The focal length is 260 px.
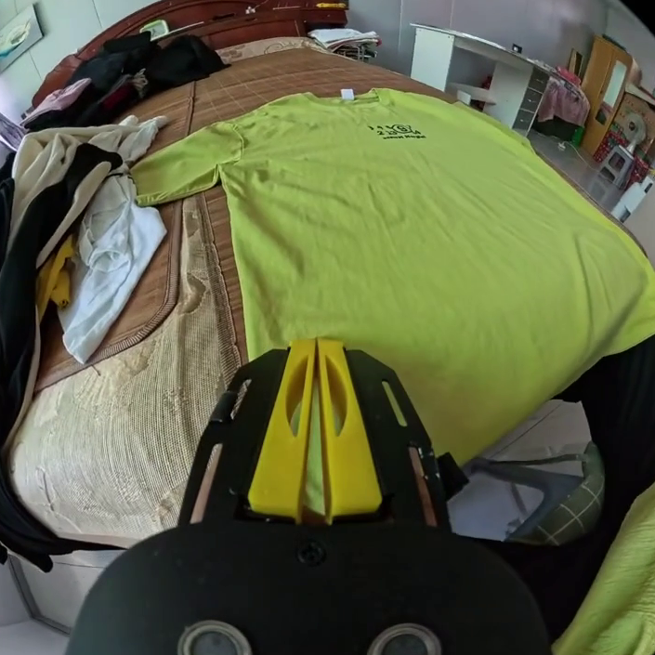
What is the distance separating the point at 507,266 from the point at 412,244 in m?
0.112

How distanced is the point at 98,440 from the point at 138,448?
49mm

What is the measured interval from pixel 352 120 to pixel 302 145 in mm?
155

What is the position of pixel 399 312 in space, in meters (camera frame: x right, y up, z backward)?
(0.062, 0.013, -0.222)

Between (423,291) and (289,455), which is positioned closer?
(289,455)

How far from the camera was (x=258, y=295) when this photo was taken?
0.239 metres

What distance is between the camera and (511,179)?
361 millimetres

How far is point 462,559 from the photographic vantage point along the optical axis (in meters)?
0.039

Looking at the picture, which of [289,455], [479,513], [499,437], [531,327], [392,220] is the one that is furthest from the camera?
[479,513]

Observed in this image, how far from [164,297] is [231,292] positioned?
0.080 m

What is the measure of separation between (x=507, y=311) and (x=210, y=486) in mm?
264

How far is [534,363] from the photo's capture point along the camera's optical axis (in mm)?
191

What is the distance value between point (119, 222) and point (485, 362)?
485mm

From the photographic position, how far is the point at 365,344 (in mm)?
206

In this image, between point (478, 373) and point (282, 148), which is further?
point (282, 148)

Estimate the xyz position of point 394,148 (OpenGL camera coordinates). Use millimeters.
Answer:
(118, 311, -391)

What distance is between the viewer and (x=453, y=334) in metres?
0.207

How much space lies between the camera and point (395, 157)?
37.4 cm

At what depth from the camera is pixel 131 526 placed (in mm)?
141

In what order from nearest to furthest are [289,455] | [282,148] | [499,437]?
[289,455] → [499,437] → [282,148]

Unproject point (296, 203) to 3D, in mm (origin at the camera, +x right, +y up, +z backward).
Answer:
(-37, 159, -313)

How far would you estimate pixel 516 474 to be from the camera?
0.397 meters

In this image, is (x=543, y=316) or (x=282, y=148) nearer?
(x=543, y=316)
